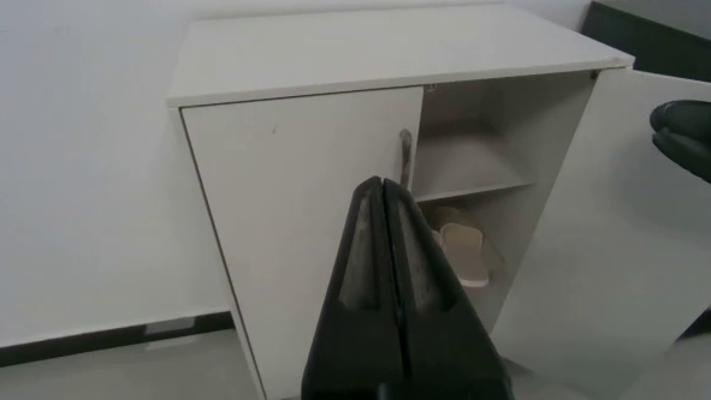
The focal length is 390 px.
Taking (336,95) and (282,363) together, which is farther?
(282,363)

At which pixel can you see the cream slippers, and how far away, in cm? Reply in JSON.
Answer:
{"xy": [466, 248], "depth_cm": 80.3}

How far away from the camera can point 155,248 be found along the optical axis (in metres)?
0.83

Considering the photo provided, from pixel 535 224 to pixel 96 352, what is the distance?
108.6cm

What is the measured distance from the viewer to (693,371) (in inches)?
40.28

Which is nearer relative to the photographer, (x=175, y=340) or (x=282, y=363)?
(x=282, y=363)

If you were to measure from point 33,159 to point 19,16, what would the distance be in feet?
0.78

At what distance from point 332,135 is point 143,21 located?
1.184ft

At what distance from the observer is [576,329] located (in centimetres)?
73.1

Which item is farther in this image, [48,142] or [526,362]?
[526,362]

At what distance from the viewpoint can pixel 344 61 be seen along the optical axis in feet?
1.49

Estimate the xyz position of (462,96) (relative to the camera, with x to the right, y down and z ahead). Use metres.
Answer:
(0.209, -0.202, 0.771)

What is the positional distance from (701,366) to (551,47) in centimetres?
107.1

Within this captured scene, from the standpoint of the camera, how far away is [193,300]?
96.2 cm

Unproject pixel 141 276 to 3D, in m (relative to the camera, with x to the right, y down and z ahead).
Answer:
(-0.486, 0.175, 0.873)

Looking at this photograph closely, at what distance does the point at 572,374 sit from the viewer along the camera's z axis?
799 millimetres

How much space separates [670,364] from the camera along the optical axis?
3.371 feet

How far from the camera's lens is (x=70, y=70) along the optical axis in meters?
0.58
